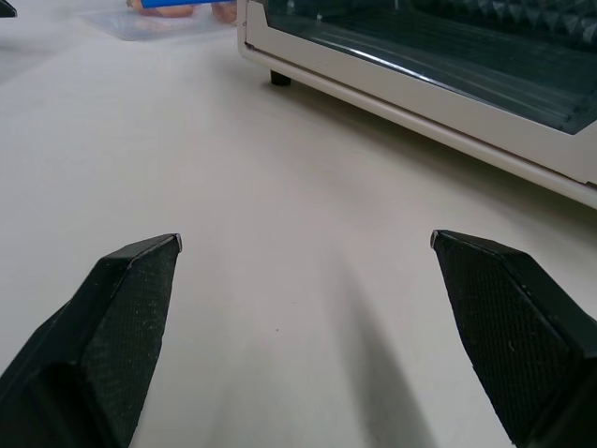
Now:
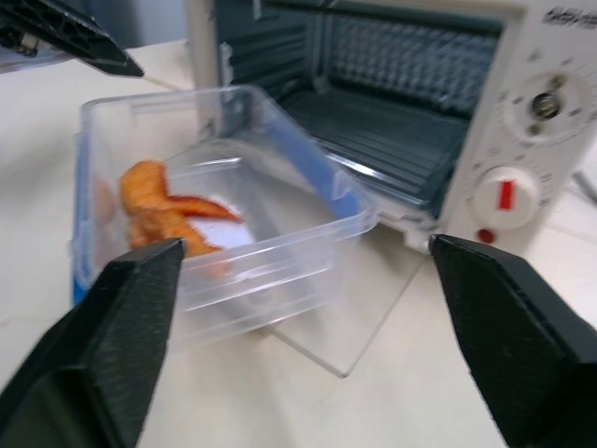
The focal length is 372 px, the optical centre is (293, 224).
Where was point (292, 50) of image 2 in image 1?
out of view
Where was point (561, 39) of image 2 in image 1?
out of view
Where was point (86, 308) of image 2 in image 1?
on the gripper
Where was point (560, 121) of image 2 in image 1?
out of view
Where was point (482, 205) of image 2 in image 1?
out of view
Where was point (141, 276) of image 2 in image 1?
on the gripper
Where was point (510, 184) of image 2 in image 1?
out of view
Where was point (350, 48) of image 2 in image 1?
out of view
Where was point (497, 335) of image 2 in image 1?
on the gripper
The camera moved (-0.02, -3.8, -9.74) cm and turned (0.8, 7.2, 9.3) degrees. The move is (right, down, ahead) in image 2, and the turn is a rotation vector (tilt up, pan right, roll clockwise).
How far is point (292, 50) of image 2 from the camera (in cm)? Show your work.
In image 1: out of view, so can't triangulate
Depth ~ 43.8 cm
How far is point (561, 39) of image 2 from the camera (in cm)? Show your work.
In image 1: out of view, so can't triangulate
Depth ~ 18.8 cm
